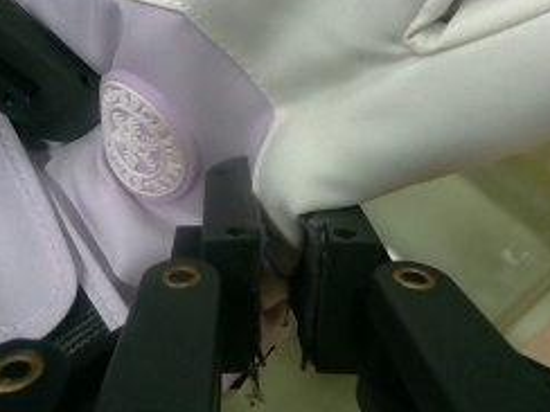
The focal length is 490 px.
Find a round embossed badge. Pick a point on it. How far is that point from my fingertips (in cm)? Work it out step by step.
Where the fingertips would meet: at (258, 208), depth ≈ 11.2 cm
Round embossed badge: at (149, 156), depth ≈ 9.6 cm
Ahead = object depth − fingertip depth = 9.6 − 11.2 = -1.6 cm
Right of the fingertips ≈ -2.3 cm
Down from the fingertips ≈ -1.1 cm
Straight-line distance = √(ahead² + right² + down²) = √((-1.6)² + (-2.3)² + (-1.1)²) = 3.0 cm
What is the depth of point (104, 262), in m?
0.10
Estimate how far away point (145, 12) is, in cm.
8.6
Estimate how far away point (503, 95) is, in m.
0.07
